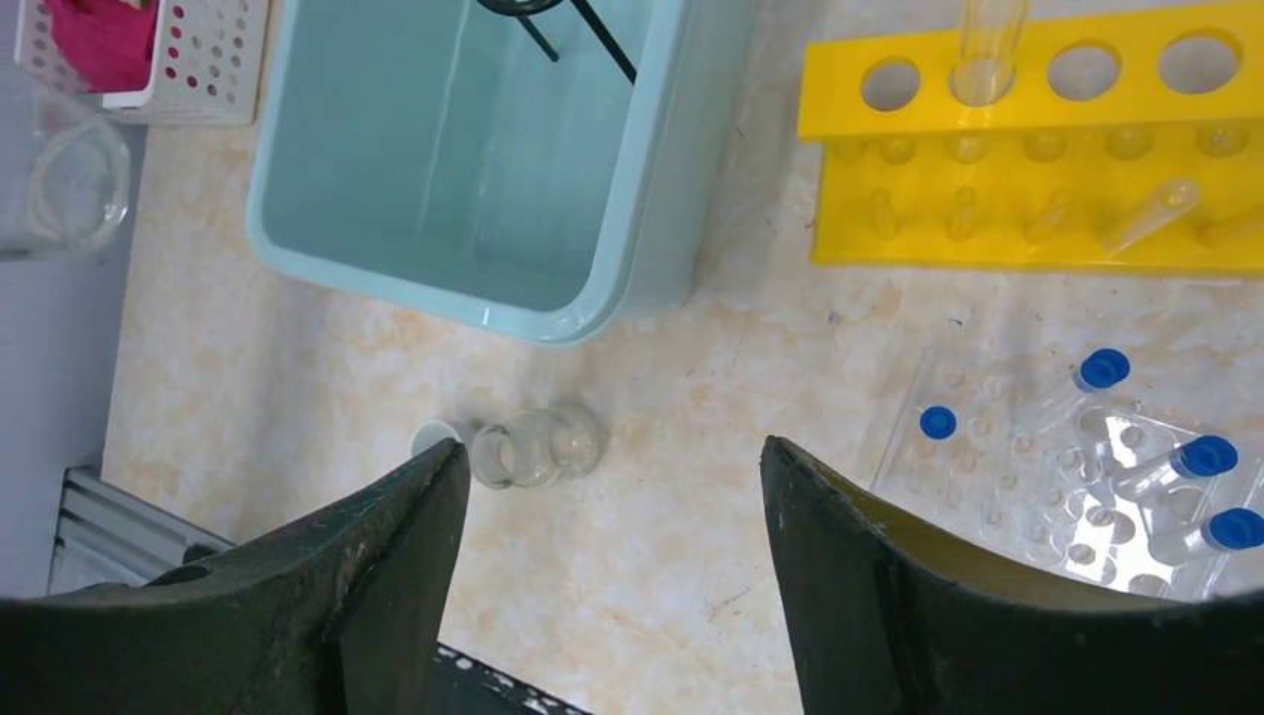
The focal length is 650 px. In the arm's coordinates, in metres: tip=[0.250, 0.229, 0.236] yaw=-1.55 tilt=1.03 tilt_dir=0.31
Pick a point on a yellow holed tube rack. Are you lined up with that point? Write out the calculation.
Yellow holed tube rack: at (1029, 149)
Where the gripper would land if lowered vertically: (794, 435)
Gap right in the picture ≈ 0.116 m
Gap up in the picture ≈ 0.133 m
Picture right, in the arm's axes = (cos(yaw), sin(yaw)) = (cos(-1.55), sin(-1.55)) = (0.021, -1.000)
Picture up, in the arm's axes = (-sin(yaw), cos(yaw)) = (1.000, 0.021)
Move = gap right · picture right + gap up · picture up = 0.116 · (0.021, -1.000) + 0.133 · (1.000, 0.021) = (0.135, -0.113) m
New position = tip + move = (0.250, 0.229) + (0.135, -0.113) = (0.385, 0.116) m
Distance to move = √(0.135² + (-0.113)²) = 0.176 m
Lined up (within 0.02 m)? 0.176 ≥ 0.02, so no
